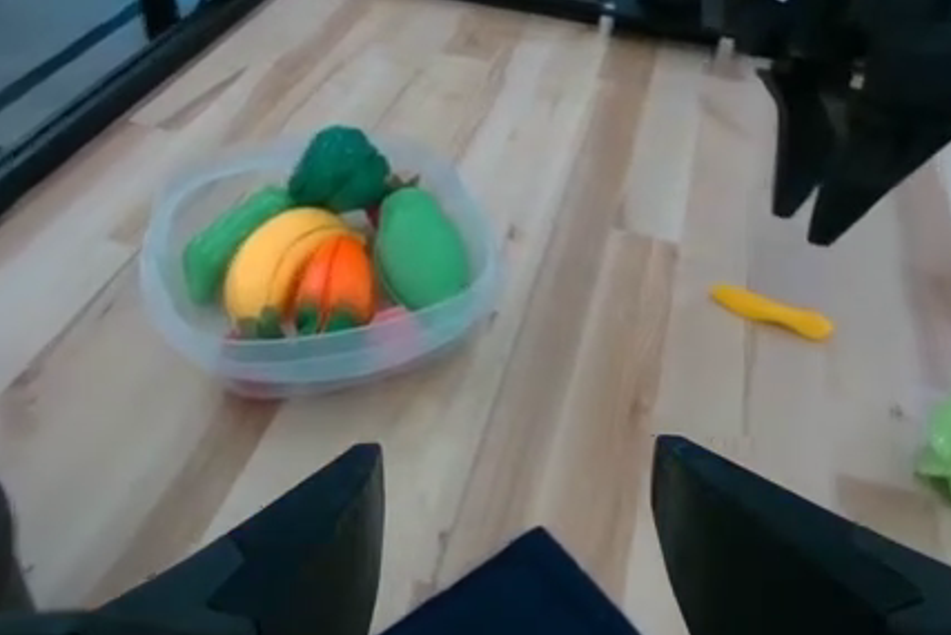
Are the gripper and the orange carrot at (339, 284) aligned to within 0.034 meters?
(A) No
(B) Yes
(A)
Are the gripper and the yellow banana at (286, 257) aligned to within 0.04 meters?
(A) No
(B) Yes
(A)
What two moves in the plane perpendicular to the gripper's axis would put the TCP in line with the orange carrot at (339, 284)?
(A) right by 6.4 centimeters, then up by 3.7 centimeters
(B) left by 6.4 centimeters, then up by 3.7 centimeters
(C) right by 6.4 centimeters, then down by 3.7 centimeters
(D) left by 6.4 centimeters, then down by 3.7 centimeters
(D)
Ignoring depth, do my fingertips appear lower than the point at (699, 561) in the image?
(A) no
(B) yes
(A)
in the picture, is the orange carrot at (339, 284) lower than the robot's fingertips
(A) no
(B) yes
(A)
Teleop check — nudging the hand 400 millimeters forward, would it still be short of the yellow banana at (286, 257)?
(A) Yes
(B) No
(B)
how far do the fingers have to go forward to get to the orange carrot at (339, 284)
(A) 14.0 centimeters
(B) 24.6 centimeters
(B)
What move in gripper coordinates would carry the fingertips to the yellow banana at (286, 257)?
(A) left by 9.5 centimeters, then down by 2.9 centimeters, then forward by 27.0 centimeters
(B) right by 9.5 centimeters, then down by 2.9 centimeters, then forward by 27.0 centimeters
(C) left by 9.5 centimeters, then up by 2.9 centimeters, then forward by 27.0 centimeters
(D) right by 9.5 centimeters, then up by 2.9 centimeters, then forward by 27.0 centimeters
(A)
